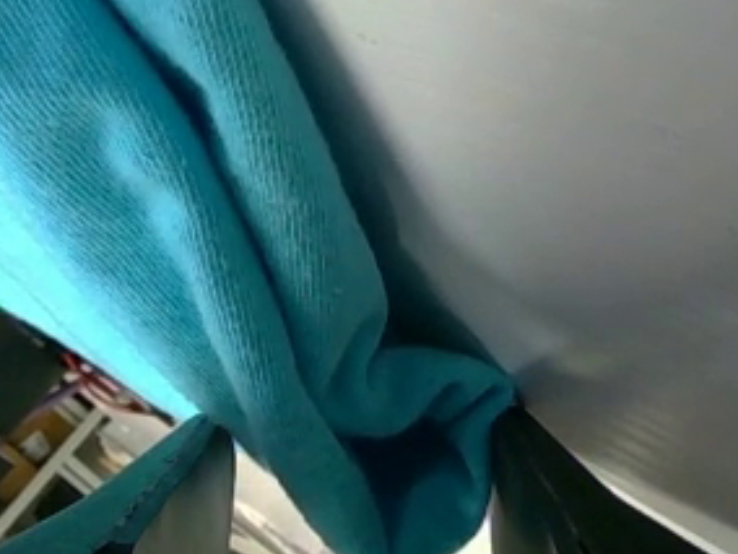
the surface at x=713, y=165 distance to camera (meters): 0.072
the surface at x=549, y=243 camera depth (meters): 0.097
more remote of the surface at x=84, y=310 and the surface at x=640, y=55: surface at x=84, y=310
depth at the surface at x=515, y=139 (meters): 0.086
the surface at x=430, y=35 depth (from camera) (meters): 0.082
